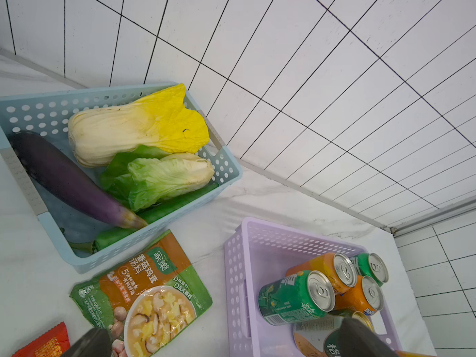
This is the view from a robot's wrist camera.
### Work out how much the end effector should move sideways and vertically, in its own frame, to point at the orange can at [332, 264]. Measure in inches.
The in-plane displacement from the gripper axis to the orange can at [332, 264] amounts to 7.8 inches right and 6.5 inches down.

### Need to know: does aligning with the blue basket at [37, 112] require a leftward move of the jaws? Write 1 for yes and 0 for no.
1

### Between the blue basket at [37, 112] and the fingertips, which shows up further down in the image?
The fingertips are further down in the image.

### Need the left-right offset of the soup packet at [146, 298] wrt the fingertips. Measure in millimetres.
It comes to 88 millimetres left.

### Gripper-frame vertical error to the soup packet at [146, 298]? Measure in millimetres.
Shift 160 millimetres down.

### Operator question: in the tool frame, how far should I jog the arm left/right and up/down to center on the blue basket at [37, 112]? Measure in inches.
Move the gripper 8.8 inches left and 2.1 inches up.

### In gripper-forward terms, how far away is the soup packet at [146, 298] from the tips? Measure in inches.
6.4 inches more.

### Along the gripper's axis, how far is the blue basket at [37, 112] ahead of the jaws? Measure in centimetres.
Roughly 25.2 centimetres.

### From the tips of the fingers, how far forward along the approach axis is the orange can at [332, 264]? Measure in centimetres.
It's 23.3 centimetres.

